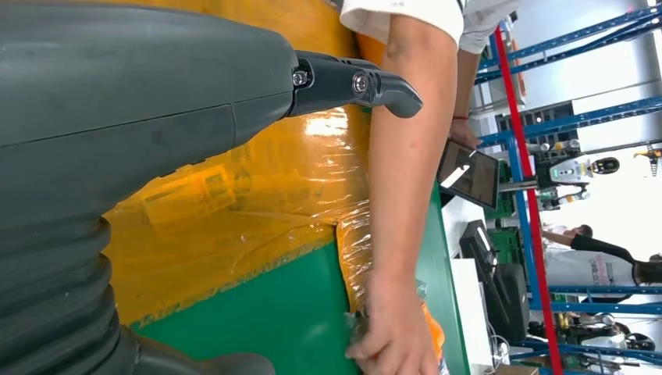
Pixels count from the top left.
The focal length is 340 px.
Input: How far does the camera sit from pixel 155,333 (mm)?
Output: 225 mm
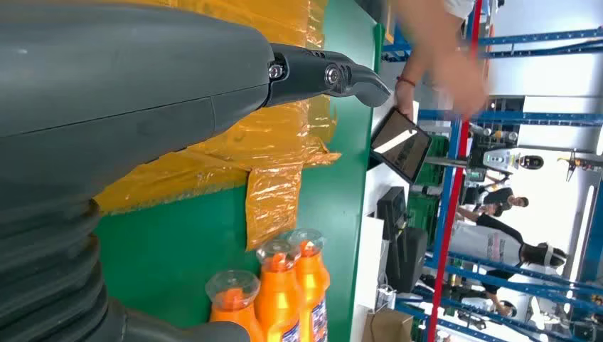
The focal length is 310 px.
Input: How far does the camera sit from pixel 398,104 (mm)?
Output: 895 mm
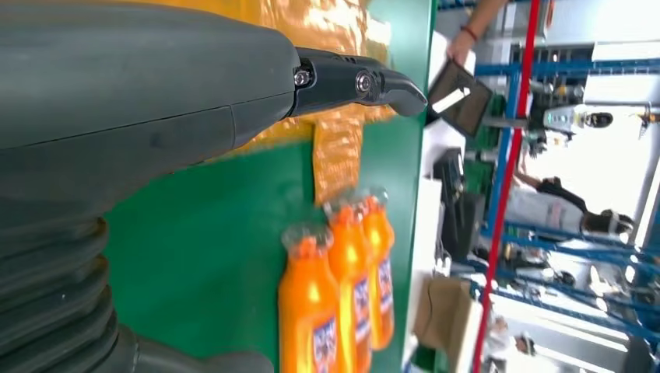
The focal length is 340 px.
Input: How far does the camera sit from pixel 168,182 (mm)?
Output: 278 mm
